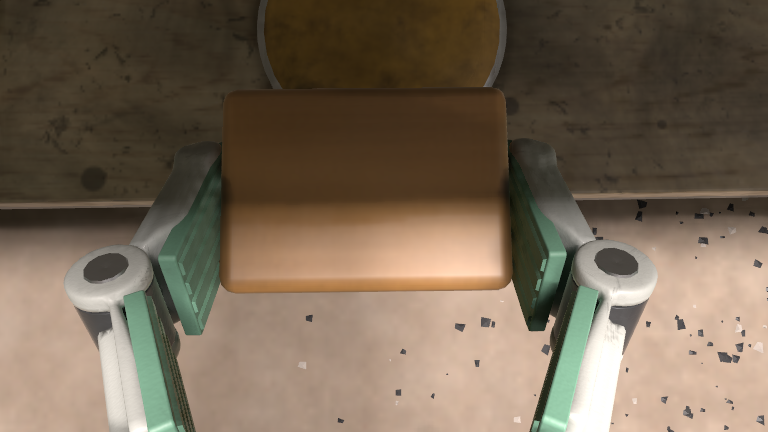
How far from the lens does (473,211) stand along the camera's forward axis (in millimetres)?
124

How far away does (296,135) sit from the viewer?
12.5 cm

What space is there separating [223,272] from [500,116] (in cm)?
7.5

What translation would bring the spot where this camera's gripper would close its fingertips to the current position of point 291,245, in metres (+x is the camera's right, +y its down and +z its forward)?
(-0.017, 0.011, -0.014)

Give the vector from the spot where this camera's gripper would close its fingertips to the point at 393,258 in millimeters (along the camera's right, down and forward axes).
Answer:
(7, 14, -14)

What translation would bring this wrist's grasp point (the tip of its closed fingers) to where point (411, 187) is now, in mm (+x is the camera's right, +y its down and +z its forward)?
(11, -2, -12)

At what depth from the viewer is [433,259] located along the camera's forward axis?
122 millimetres

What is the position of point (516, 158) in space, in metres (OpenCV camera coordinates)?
(0.032, -0.014, 0.129)

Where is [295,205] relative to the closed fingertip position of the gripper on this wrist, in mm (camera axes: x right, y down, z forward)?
(-16, 2, -13)

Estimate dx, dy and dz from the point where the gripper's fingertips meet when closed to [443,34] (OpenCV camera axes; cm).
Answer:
(3.1, -7.5, 9.4)

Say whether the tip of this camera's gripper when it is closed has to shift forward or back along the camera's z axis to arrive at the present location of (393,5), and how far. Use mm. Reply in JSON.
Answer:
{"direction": "forward", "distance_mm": 96}

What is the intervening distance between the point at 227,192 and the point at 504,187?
0.07 meters

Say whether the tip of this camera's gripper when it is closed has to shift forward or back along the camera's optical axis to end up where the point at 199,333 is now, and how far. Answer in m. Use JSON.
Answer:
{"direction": "back", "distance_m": 0.021}

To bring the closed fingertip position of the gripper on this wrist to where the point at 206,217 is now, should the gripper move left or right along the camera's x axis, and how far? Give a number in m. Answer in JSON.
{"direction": "left", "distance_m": 0.035}

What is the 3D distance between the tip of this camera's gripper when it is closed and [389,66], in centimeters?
11.2

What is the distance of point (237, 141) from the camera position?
125 mm

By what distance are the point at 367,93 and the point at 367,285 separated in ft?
0.15

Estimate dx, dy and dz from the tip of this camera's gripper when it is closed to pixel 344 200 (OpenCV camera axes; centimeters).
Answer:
(-0.5, 0.1, -1.3)

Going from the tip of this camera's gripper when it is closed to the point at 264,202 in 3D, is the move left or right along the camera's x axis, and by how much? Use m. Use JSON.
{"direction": "left", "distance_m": 0.024}

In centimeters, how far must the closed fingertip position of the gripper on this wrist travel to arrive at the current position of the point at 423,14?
13.0
